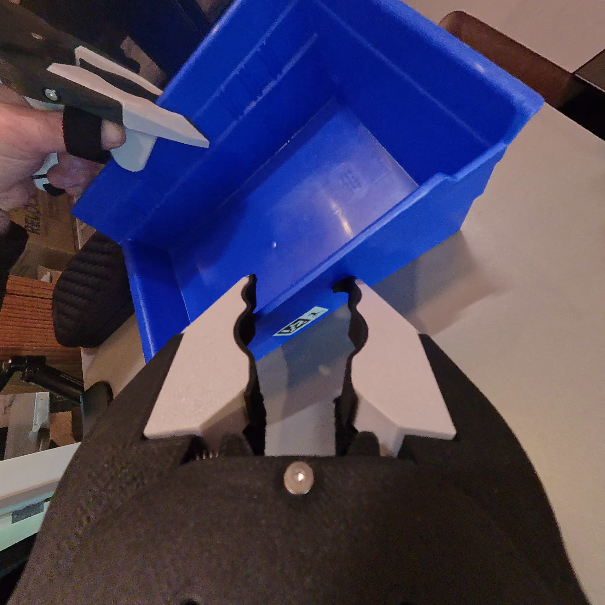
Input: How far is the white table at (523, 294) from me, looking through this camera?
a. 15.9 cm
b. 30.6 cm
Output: a
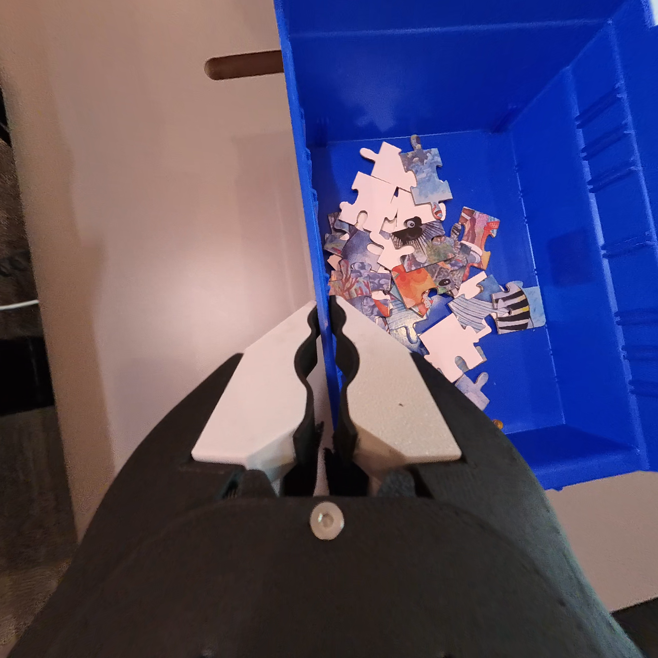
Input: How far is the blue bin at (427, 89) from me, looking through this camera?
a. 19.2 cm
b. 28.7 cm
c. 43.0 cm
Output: a
